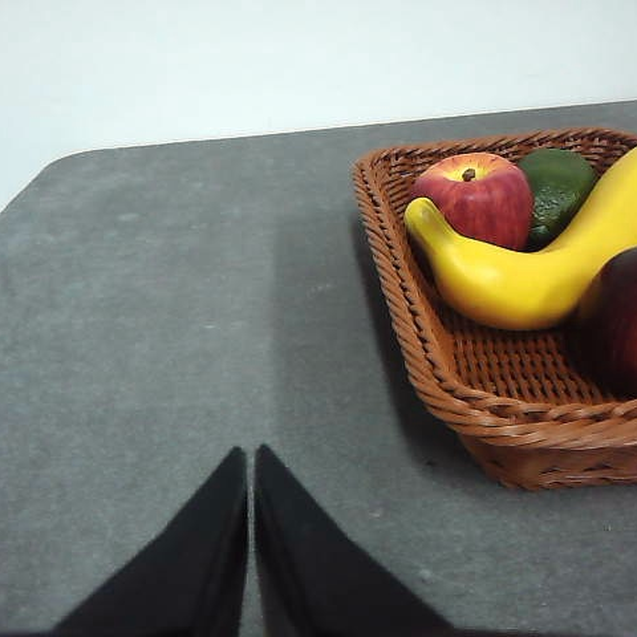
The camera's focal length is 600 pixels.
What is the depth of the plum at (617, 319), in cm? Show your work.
True size ≈ 6.2 cm
Opposite edges: (617, 255), (617, 392)
Apparent size = 392 − 255 = 137 px
Distance from the camera = focal length × true size / apparent size = 600 × 6.2 / 137 = 27.2 cm
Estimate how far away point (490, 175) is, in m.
0.334
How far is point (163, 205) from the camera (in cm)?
55.9
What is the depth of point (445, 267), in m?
0.294
